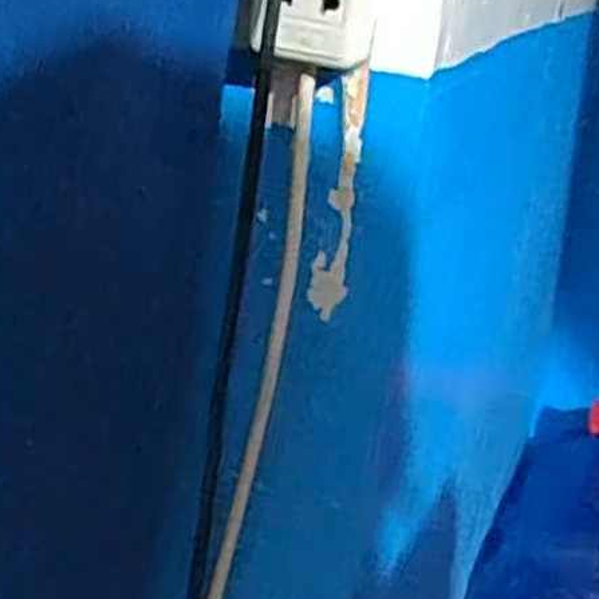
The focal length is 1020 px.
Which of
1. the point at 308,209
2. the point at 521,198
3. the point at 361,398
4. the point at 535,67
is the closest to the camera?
the point at 308,209

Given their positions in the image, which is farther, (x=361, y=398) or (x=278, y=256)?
(x=361, y=398)

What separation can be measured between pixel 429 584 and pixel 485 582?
74mm

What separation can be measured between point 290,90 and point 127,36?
79 mm

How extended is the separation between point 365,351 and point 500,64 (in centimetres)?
36.1

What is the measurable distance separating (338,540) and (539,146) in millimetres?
480

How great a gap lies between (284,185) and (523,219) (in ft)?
1.914

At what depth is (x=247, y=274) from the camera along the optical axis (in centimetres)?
43.5

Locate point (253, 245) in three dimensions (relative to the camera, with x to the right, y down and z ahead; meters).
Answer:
(-0.019, -0.023, 0.430)

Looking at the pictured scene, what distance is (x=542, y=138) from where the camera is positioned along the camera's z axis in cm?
86.0

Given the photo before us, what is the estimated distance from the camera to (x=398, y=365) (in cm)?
103.2

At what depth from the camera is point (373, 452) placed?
1.076m

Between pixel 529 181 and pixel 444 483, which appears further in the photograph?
pixel 444 483

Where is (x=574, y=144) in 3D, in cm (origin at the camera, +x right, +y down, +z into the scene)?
(23.7, -13.5, 89.1)

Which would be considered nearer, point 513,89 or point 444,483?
point 513,89

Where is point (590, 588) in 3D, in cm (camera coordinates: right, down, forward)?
(28.7, 28.6, 104.3)

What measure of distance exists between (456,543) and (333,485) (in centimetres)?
15.4

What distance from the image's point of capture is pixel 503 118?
2.675 ft

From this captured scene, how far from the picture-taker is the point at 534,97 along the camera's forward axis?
0.798m

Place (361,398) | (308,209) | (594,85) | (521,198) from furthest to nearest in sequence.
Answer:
(361,398) → (521,198) → (594,85) → (308,209)

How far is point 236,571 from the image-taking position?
42.59 inches

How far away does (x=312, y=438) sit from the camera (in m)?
1.052

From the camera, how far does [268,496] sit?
1078 mm
